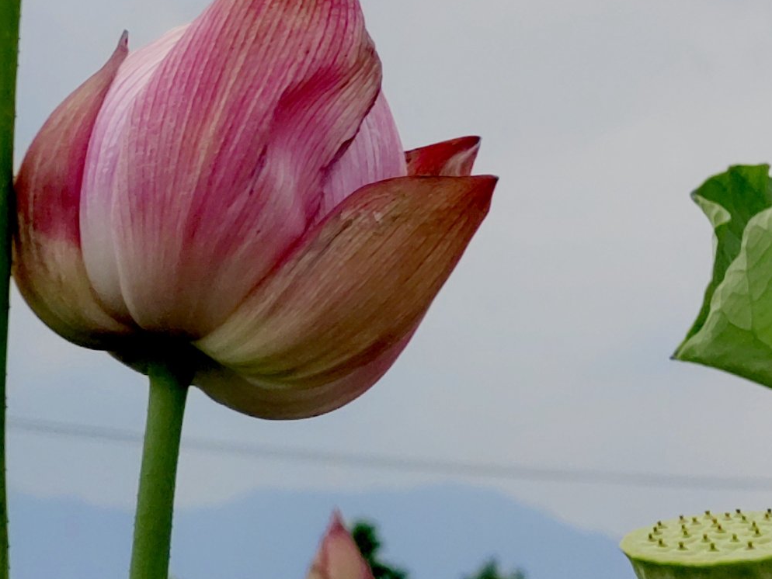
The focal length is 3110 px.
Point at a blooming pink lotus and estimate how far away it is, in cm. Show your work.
Position in the image: (246, 199)
Edge pixels: (110, 351), (373, 46)
Apparent span = √((373 − 110)² + (351 − 46)²) = 403 px
True span ≈ 12.4 cm
Distance = focal length × true span / apparent span = 3110 × 12.4 / 403 = 95.7 cm
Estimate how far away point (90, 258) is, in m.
0.944
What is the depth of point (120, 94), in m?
0.965
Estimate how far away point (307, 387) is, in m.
0.967
